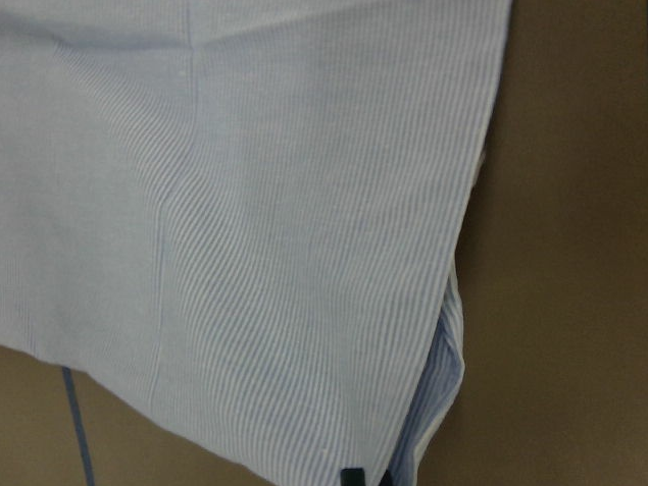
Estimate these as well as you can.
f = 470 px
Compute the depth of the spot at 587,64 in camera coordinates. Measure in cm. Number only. 19.2
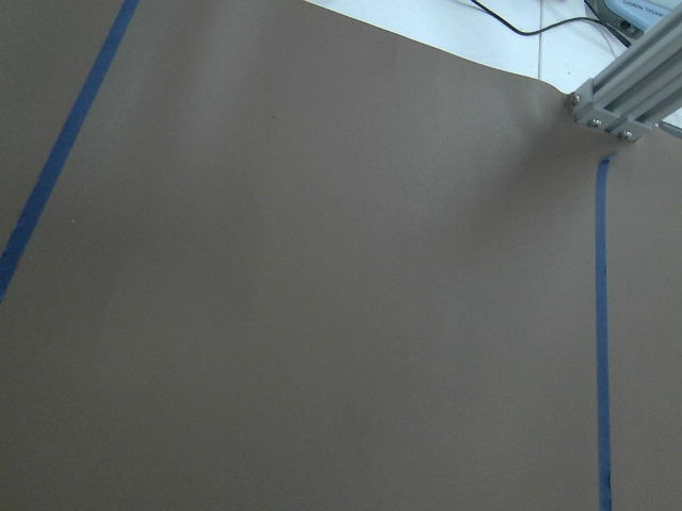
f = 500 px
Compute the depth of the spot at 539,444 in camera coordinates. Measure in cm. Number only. 32.9
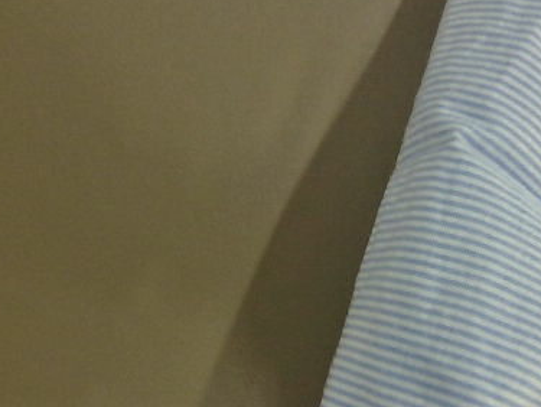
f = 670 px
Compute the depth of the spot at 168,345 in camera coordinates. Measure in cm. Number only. 19.1
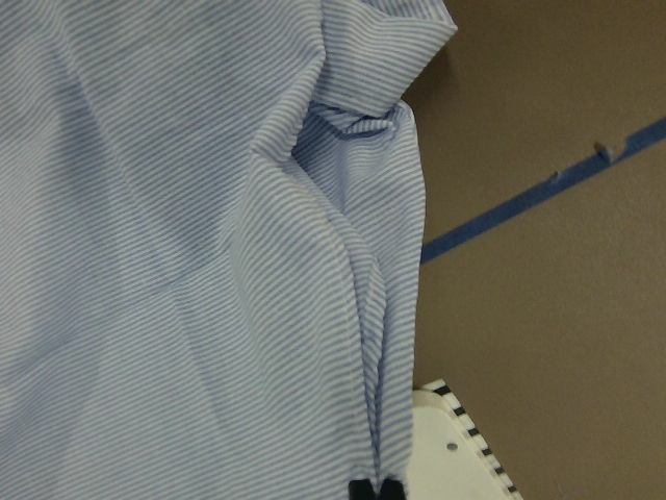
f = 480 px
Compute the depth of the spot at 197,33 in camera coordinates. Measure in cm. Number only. 20.2
